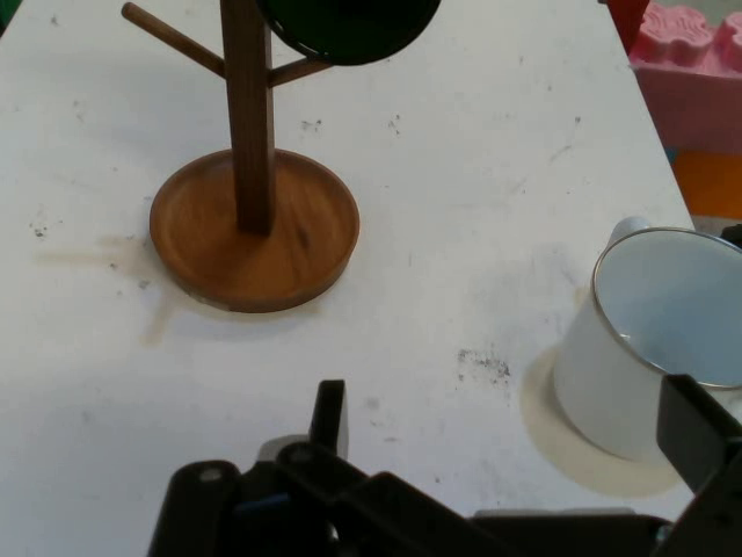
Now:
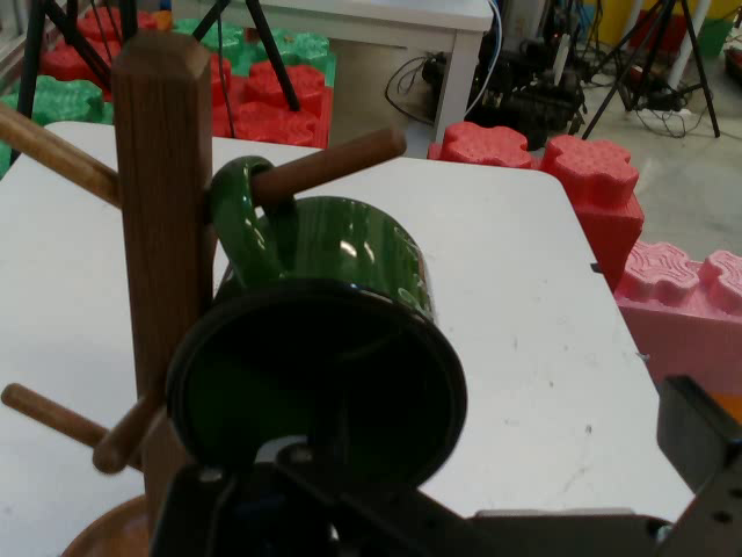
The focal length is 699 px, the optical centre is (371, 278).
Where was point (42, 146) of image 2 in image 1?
out of view
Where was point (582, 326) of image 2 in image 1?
[582, 46]
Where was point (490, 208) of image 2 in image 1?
out of view
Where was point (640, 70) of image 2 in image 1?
out of view
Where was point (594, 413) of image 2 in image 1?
[584, 109]
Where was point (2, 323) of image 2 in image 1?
[84, 48]
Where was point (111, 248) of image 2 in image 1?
out of view
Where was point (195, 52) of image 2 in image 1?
out of view
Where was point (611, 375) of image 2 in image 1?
[603, 82]
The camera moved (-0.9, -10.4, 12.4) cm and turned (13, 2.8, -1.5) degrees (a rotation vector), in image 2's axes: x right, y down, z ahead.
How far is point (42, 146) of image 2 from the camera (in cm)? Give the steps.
Same point in image 1: out of view, so can't triangulate
Depth ≈ 19.8 cm
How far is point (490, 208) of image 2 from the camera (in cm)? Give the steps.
Same point in image 1: out of view, so can't triangulate
Depth ≈ 77.5 cm
